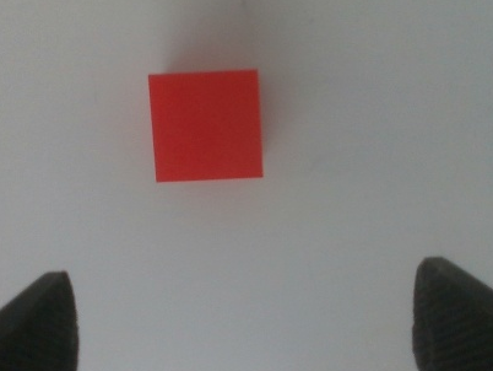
The red cube — how wide is it in reality?
Options: 97 mm | 196 mm | 48 mm | 397 mm
48 mm
Let me know the depth of the red cube.
Options: 245 mm | 1109 mm | 521 mm
245 mm
